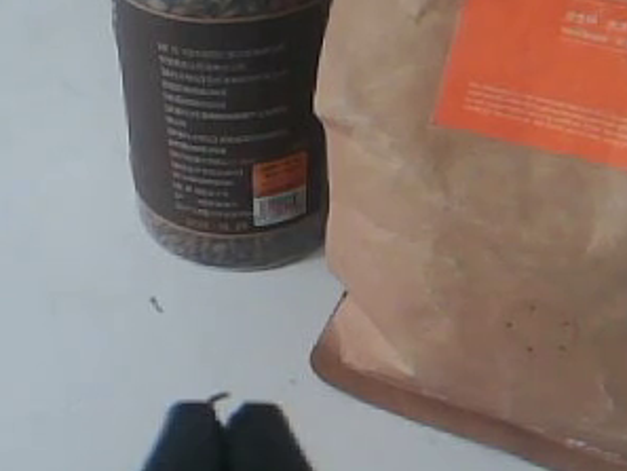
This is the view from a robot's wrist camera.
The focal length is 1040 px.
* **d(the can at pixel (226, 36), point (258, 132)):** 3.3 centimetres.
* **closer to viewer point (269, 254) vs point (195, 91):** Point (195, 91).
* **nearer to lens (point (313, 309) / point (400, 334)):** Point (400, 334).
